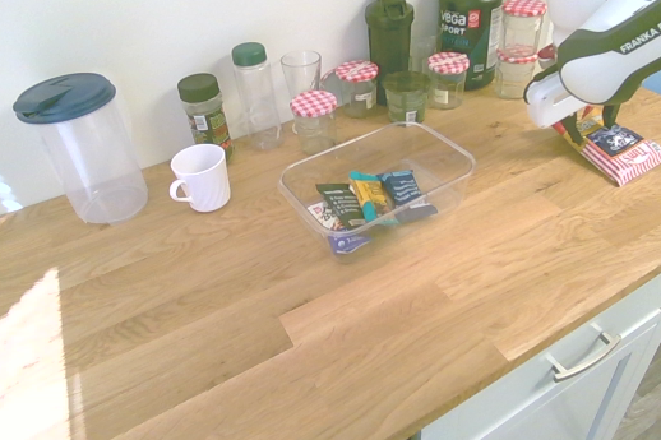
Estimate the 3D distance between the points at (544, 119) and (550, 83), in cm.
5.8
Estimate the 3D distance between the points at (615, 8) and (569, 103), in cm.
21.1
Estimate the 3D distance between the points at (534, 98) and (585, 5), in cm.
15.6
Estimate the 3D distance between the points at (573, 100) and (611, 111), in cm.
11.5
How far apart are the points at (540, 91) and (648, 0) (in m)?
0.197
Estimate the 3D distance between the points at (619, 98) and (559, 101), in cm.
18.6
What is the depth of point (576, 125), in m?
0.799
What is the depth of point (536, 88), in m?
0.728
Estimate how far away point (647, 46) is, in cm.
48.7
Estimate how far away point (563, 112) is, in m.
0.759
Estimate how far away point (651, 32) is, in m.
0.473
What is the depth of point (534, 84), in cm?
72.5
